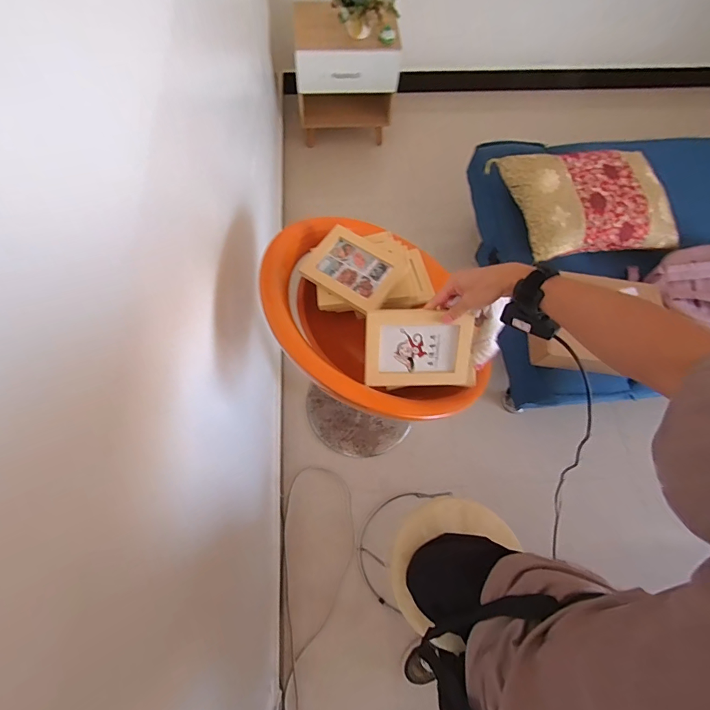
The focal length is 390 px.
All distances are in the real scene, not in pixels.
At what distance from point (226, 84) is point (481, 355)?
0.748 metres

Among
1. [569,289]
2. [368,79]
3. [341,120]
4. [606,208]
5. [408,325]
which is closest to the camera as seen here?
[569,289]

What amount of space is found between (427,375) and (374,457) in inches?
32.01

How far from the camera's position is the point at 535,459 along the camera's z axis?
128.5cm

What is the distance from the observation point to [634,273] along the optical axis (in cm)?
129.9

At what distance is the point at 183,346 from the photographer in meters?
0.546

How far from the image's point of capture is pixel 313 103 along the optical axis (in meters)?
1.667

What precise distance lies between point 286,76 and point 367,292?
1.613m

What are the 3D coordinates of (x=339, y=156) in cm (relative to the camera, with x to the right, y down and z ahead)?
(-7.6, -94.5, 188.4)

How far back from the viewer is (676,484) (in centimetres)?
30.0

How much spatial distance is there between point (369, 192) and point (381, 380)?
63.97 inches

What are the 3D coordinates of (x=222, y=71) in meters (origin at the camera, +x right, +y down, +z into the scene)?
(-0.270, -0.573, 0.791)

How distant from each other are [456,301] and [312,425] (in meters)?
0.886

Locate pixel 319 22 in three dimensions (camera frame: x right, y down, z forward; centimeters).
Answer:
(-13.2, -120.3, 142.6)

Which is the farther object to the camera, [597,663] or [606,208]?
[606,208]

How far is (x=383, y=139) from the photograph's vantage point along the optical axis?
1.835m

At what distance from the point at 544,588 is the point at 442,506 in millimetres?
411

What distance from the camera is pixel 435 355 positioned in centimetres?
61.2

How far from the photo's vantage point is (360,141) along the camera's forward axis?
1.848 metres

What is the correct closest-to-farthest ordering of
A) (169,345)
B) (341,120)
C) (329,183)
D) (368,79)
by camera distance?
(169,345), (368,79), (341,120), (329,183)

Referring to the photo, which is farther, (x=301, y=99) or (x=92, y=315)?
(x=301, y=99)

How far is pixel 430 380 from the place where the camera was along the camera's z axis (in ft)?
2.055

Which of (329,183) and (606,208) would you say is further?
(329,183)
